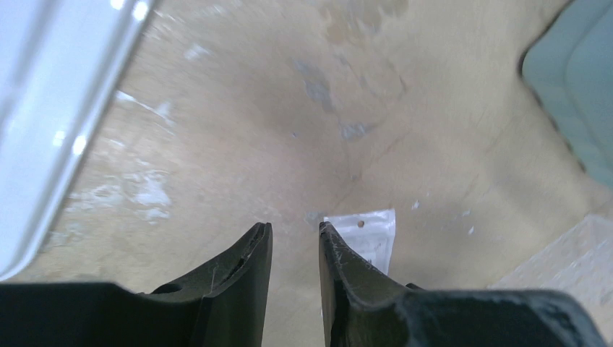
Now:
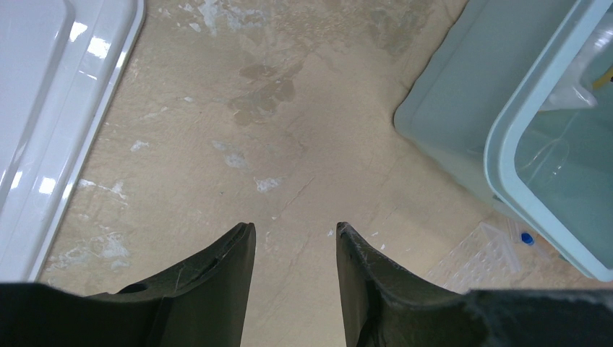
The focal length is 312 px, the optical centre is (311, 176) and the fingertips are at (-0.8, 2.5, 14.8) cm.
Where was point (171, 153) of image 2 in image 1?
[238, 70]
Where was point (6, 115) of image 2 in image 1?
out of view
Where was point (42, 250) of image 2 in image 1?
[61, 182]
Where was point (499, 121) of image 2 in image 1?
out of view
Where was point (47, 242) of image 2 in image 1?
[68, 173]
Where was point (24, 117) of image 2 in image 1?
out of view
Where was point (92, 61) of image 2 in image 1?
out of view
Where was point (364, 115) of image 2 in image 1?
[486, 52]
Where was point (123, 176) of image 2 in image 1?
[172, 94]
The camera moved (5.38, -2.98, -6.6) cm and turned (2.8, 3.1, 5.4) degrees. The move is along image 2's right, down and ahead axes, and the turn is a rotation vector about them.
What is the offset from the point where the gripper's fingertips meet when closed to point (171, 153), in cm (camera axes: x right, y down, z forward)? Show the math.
Match in image 1: (238, 70)
Lens distortion: small
With the camera's turn undone = (238, 70) rotated by (-2.8, -3.1, -5.4) degrees = (212, 93)
Disparity in y = 93 - 153 = -60 px
Pixels from centre = 93 - 176 = -83 px
Depth = (focal length × move down - pixels from centre × move ahead) / disparity = (312 × (-2.98) - (-83) × (-6.6)) / (-60) = (-929.76 - 547.8) / (-60) = -1477.56 / (-60) = 24.6 cm
Right of the camera = (x - centre x) × depth / focal length = (171 - 311) × 24.6 / 312 = -11.0 cm
Down from the camera = (y - centre y) × depth / focal length = (153 - 176) × 24.6 / 312 = -1.8 cm
Offset = (right, down, depth) - fingertips = (-11.0, -1.8, 24.6) - (-0.8, 2.5, 14.8) = (-10.2, -4.3, 9.8) cm
Would closing now pinch that exact spot? no
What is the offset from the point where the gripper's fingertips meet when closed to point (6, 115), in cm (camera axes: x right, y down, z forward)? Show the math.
Match in image 1: out of view, so can't triangulate
Estimated depth ≈ 19.3 cm
Right of the camera ≈ -19.1 cm
Down from the camera ≈ -3.8 cm
Offset = (right, down, depth) - fingertips = (-19.1, -3.8, 19.3) - (-0.8, 2.5, 14.8) = (-18.3, -6.3, 4.5) cm
Would closing now pinch that exact spot? no
